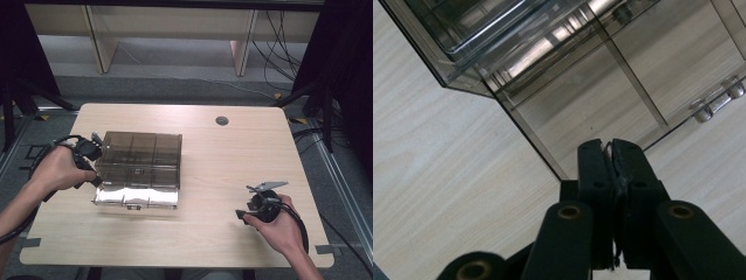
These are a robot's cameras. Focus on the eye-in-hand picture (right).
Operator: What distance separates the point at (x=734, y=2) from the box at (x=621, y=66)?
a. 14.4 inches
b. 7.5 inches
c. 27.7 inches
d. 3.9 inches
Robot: d
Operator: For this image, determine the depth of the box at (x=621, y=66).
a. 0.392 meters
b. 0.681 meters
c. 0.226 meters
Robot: c
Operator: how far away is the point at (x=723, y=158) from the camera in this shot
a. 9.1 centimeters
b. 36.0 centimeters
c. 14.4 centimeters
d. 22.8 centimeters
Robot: d
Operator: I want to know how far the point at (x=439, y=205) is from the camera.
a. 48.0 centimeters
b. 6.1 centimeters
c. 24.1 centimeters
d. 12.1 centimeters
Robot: c
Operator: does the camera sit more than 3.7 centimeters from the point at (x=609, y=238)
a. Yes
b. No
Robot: a
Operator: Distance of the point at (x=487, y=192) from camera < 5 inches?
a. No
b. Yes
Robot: a
